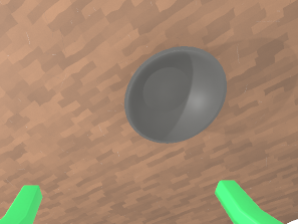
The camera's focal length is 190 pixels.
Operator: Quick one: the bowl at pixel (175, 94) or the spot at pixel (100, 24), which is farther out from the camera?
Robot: Of the spot at pixel (100, 24) and the bowl at pixel (175, 94), the one sitting further away is the bowl at pixel (175, 94).
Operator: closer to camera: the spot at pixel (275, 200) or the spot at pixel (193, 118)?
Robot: Looking at the spot at pixel (275, 200) and the spot at pixel (193, 118), what sits nearer the lens is the spot at pixel (193, 118).
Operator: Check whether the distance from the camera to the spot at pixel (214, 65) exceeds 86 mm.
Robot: Yes.
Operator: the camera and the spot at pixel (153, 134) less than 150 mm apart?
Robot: No.
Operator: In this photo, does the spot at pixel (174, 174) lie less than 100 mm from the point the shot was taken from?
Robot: No.
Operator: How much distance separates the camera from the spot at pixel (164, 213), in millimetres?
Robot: The spot at pixel (164, 213) sits 332 mm from the camera.
